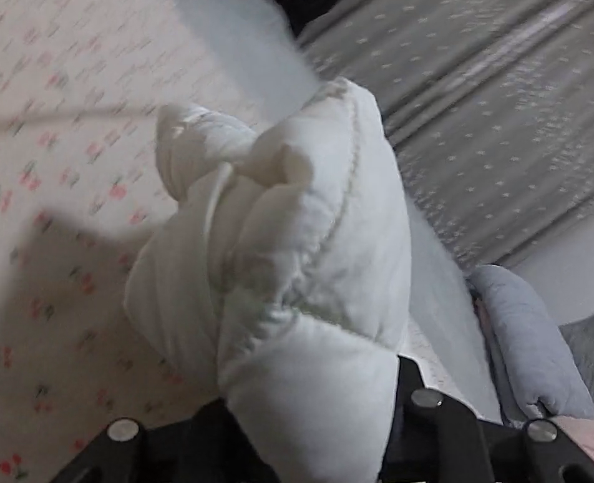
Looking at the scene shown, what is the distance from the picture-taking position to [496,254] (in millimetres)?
2390

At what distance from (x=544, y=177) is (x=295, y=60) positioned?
1938mm

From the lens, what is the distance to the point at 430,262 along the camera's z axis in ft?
3.399

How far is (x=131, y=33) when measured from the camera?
0.348m

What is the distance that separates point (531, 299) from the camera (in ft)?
3.988

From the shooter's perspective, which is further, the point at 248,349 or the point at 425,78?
the point at 425,78

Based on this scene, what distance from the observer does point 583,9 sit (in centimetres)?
159.4

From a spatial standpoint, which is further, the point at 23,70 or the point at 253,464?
the point at 23,70

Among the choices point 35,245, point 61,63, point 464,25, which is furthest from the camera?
point 464,25

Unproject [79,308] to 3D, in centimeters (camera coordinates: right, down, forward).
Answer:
(-10.8, 3.3, 16.7)

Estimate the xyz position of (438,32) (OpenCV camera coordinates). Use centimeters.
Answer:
(80.8, -122.8, 190.6)

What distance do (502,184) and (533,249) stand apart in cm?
56.9

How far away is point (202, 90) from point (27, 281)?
1.112ft

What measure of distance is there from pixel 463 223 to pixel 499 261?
1.360 ft

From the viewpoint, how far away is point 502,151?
6.953 ft

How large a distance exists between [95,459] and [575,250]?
2748mm

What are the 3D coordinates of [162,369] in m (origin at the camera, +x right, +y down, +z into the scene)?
(-0.073, 0.068, 0.189)

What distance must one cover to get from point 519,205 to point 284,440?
2632mm

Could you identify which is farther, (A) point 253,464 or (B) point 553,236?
(B) point 553,236

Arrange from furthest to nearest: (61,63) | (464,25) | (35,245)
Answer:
(464,25) > (61,63) > (35,245)

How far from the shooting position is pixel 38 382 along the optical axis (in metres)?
0.129

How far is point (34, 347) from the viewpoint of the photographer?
0.136 metres

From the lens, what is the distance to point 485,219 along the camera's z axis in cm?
232.4
